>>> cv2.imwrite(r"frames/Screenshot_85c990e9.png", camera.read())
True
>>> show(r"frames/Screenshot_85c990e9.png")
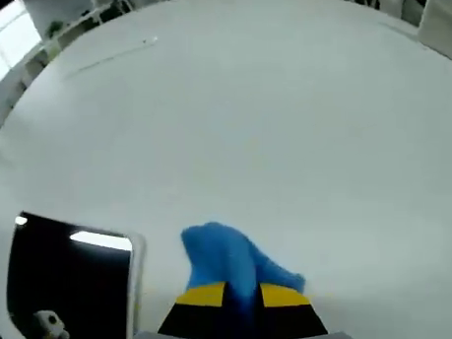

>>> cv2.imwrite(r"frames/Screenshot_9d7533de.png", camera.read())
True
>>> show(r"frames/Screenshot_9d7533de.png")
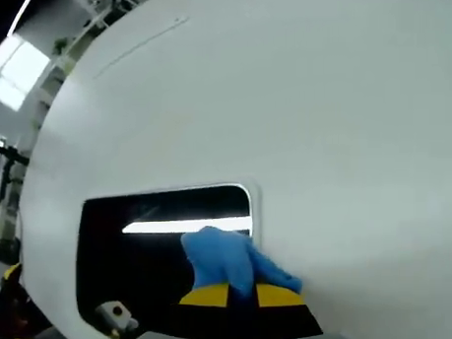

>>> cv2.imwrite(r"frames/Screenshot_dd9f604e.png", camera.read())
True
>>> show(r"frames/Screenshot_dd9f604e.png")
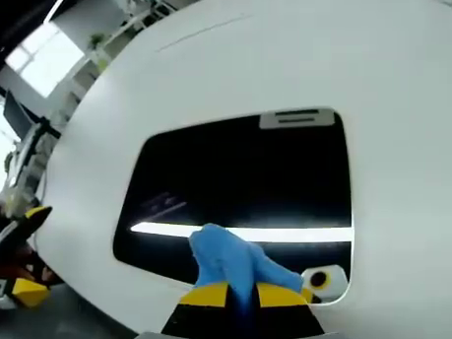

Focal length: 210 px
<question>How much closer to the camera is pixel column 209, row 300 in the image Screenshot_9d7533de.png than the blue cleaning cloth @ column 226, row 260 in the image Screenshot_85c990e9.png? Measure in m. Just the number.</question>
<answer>0.028</answer>
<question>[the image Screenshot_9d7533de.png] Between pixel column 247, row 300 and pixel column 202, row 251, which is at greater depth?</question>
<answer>pixel column 202, row 251</answer>
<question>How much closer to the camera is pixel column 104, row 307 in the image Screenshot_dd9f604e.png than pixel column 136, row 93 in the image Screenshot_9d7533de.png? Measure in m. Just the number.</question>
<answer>0.114</answer>
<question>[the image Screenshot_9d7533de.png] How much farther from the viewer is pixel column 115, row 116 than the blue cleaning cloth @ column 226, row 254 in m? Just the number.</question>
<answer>0.174</answer>
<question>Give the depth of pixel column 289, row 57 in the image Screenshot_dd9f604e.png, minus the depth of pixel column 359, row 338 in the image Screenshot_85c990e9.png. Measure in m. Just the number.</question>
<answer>0.154</answer>
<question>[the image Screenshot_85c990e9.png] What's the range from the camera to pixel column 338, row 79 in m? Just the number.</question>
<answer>0.224</answer>
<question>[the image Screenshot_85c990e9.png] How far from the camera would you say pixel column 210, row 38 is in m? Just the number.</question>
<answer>0.322</answer>
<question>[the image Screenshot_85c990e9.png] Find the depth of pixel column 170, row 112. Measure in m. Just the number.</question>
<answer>0.219</answer>
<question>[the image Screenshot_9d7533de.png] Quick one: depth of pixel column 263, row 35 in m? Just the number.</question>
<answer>0.226</answer>
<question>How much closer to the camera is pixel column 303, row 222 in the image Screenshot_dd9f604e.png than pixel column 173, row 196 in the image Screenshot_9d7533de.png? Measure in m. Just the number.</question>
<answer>0.041</answer>
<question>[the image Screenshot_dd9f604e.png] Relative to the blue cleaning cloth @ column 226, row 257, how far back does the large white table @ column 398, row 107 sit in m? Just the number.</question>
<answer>0.035</answer>
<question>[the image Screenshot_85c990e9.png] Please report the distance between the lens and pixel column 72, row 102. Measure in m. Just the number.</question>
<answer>0.293</answer>
